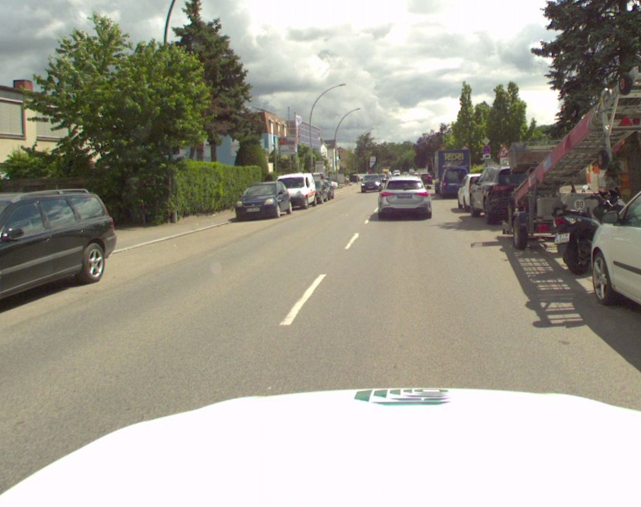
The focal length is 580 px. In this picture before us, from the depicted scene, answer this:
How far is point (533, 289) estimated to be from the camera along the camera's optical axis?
726 cm

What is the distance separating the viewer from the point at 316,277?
8.82 m

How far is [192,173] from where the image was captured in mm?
23748

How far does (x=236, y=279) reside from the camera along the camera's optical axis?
29.9 feet

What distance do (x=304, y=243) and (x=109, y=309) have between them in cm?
609

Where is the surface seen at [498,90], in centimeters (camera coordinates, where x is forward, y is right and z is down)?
(4975, 1640, -1456)

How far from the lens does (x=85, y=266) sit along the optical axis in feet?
31.0

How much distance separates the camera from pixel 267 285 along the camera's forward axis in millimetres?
8425

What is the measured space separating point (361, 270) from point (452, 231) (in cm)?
624

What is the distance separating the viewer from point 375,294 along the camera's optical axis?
24.5ft

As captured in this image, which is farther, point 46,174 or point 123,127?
point 46,174

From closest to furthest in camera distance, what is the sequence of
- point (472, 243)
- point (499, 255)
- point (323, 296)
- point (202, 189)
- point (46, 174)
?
1. point (323, 296)
2. point (499, 255)
3. point (472, 243)
4. point (46, 174)
5. point (202, 189)

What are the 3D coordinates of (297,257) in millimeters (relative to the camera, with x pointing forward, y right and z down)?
(11015, -375, 60)

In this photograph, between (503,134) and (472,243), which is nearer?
(472,243)

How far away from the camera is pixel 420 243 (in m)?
12.5

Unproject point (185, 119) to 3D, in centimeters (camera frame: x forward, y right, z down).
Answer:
(2125, -480, -483)

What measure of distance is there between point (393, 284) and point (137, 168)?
48.9 feet

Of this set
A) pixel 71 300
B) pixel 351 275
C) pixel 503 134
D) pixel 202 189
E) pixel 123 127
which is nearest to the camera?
pixel 71 300

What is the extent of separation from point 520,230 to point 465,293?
4.18 meters

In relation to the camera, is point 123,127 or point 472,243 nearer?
point 472,243

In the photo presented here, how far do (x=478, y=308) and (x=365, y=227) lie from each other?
32.8 feet

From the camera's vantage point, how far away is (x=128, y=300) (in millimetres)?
8102

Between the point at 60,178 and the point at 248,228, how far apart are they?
26.8 feet
